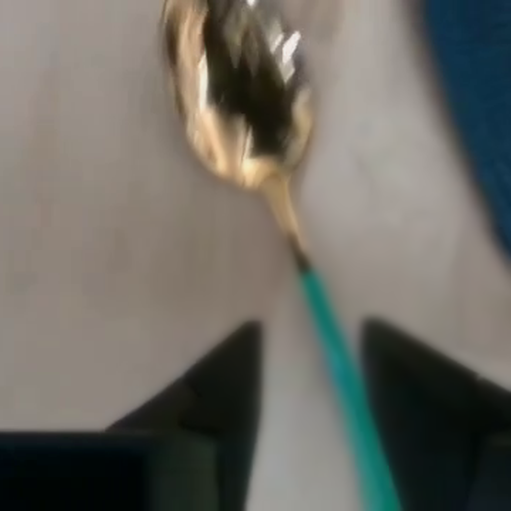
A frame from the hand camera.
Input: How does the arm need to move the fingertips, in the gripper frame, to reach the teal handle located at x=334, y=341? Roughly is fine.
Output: Right: 1 centimeter / down: 1 centimeter / forward: 2 centimeters
